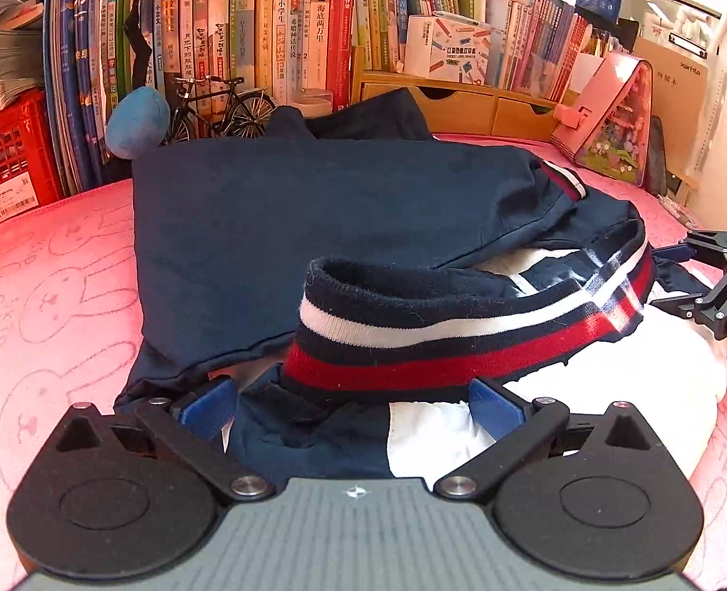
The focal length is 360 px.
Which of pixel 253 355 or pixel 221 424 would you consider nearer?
pixel 221 424

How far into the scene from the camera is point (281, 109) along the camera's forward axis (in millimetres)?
331

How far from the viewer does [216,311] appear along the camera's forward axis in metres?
0.150

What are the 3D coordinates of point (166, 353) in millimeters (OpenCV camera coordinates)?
(-83, 24, 132)

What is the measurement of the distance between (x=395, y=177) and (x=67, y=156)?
0.339 m

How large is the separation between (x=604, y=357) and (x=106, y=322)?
28.7 centimetres

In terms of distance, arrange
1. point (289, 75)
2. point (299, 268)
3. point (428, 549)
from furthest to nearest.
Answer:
1. point (289, 75)
2. point (299, 268)
3. point (428, 549)

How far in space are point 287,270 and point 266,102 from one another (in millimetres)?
309

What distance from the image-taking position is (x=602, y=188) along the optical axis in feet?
1.457

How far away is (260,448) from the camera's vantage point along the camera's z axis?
117 millimetres

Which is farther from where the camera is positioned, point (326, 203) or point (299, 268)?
point (326, 203)

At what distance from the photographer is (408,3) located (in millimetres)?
385

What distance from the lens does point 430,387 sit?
14.0cm

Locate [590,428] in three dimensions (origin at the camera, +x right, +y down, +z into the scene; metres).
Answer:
(0.063, 0.037, 0.078)

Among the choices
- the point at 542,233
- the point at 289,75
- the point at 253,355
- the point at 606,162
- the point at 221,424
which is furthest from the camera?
the point at 606,162

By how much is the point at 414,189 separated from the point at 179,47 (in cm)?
31.1

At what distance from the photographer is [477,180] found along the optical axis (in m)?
0.273

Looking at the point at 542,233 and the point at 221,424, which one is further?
the point at 542,233

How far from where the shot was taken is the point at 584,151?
480mm

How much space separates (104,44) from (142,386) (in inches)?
13.58

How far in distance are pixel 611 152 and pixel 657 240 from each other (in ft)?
0.743

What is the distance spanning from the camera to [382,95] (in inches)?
14.51

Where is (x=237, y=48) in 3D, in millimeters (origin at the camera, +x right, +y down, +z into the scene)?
(-144, -287, 321)
